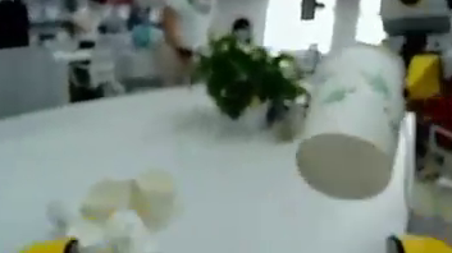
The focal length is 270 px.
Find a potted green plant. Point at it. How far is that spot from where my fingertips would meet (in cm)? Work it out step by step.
Where the fingertips would meet: at (221, 230), depth ≈ 12.4 cm
Potted green plant: at (245, 78), depth ≈ 78.7 cm
Forward = object depth - fingertip depth = 78.7 - 12.4 = 66.3 cm
Right of the fingertips ≈ 5.7 cm
Down from the fingertips ≈ -18.6 cm
Straight-line distance = sqrt(forward^2 + right^2 + down^2) = sqrt(66.3^2 + 5.7^2 + (-18.6)^2) = 69.1 cm
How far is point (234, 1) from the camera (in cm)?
613.1
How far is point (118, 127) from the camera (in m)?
0.853
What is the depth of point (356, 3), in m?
4.746
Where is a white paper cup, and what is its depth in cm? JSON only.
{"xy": [345, 156], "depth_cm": 12.3}
